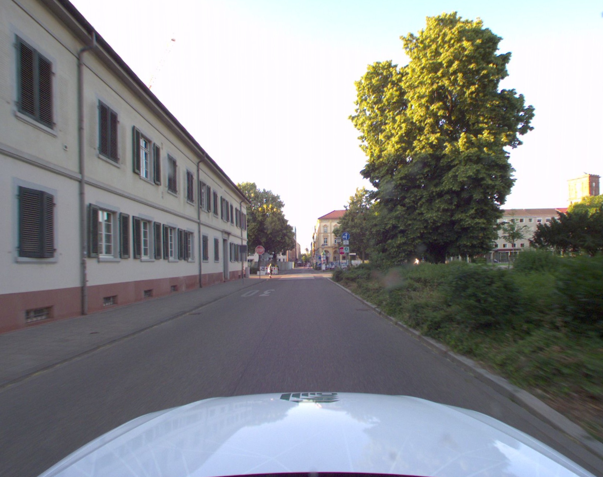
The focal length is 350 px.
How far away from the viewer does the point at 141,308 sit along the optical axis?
12286 mm

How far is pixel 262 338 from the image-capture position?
720 centimetres

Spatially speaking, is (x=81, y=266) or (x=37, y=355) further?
(x=81, y=266)

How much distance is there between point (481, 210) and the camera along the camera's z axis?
24929 millimetres

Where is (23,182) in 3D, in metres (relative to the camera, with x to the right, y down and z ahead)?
(-6.58, -1.29, 8.41)

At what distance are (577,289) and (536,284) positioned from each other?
273 centimetres

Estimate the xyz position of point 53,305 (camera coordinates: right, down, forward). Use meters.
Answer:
(-6.48, 1.73, 9.09)

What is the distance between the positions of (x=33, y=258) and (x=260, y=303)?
751 cm

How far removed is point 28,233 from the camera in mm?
8400

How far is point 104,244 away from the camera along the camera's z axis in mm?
12067

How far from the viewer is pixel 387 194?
26.1 metres

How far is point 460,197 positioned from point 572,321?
21.1m

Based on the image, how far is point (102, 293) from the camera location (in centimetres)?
1132

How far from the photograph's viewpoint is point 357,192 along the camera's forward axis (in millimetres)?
69252

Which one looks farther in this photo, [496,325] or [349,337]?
[349,337]

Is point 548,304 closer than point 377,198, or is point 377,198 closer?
point 548,304

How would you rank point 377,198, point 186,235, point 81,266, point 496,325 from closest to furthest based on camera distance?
point 496,325, point 81,266, point 186,235, point 377,198

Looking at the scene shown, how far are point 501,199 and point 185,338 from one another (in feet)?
79.6

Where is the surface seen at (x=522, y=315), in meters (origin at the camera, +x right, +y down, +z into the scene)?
(3.41, 1.17, 5.31)

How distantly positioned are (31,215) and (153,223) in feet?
23.1

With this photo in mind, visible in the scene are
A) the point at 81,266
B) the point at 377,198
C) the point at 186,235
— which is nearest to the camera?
the point at 81,266

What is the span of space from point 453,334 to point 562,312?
159 cm

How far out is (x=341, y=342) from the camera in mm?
6714
